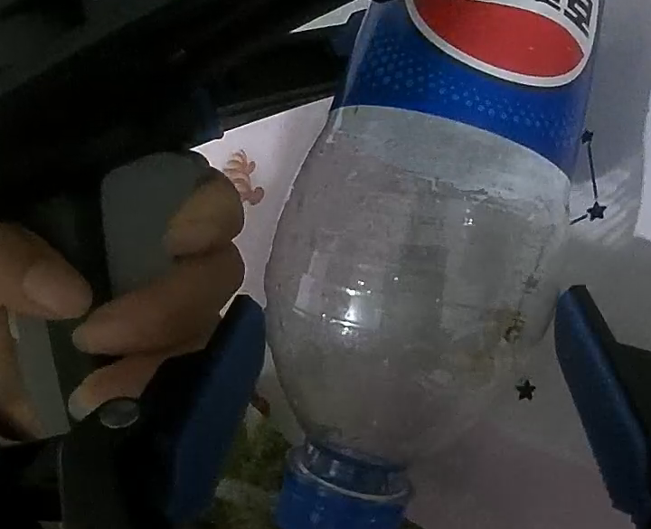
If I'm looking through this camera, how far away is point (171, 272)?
About 0.125 metres
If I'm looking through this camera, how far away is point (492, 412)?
About 0.152 metres
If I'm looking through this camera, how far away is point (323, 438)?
About 0.117 metres
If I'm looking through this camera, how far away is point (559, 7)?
About 0.106 metres
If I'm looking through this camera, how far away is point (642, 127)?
About 0.138 metres
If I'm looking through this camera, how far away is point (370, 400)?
About 0.111 metres
